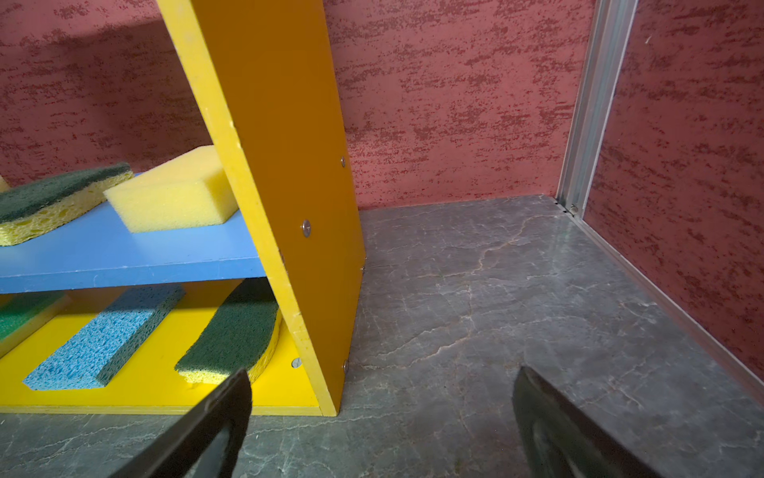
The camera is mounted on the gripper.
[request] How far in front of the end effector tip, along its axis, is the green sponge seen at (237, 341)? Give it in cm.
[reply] 10.9
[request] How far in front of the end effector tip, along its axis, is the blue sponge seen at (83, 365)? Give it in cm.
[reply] 10.9
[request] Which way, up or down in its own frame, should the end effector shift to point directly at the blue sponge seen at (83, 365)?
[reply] down
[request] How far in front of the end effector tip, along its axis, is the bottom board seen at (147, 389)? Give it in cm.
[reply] 9.1
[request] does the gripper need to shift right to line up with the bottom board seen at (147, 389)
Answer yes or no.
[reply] no
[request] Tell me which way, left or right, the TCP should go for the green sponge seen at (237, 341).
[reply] left
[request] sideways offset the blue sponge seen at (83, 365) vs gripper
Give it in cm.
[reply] left 27.8
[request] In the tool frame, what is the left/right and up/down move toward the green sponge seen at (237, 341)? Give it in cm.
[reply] left 12.5, down 9.7
